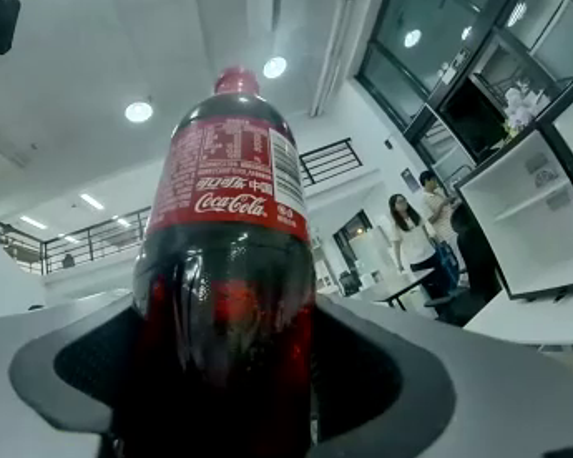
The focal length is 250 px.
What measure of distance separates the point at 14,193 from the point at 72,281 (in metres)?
3.389

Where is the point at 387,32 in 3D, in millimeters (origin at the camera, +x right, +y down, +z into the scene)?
(2146, -3559, 3864)

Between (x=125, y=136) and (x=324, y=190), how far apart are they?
4.888m

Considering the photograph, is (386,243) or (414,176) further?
(386,243)

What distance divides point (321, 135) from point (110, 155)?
5.531 metres

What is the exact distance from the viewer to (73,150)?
445.0 cm

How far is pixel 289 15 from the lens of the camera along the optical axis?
3.681 meters

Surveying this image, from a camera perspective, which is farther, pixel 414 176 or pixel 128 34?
pixel 414 176

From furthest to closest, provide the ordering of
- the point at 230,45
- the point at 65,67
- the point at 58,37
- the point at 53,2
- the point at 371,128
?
the point at 371,128
the point at 230,45
the point at 65,67
the point at 58,37
the point at 53,2

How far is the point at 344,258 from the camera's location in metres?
8.276

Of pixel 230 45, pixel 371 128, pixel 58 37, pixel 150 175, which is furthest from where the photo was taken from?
pixel 150 175

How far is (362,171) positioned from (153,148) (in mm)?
5278

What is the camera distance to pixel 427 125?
429.4 cm

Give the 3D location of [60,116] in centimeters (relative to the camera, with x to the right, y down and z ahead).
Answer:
(-471.1, -221.1, 354.2)

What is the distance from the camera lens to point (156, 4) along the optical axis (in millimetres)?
2749

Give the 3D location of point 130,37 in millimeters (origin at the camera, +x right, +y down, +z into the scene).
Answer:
(-2669, -3376, 3023)

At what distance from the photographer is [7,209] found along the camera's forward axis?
456.6 cm

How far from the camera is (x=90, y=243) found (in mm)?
5358

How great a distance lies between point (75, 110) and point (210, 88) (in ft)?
10.209

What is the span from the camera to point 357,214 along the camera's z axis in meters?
7.343

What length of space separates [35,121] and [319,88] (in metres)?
6.614

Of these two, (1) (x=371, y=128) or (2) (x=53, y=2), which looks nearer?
(2) (x=53, y=2)

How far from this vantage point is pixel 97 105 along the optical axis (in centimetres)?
383.0
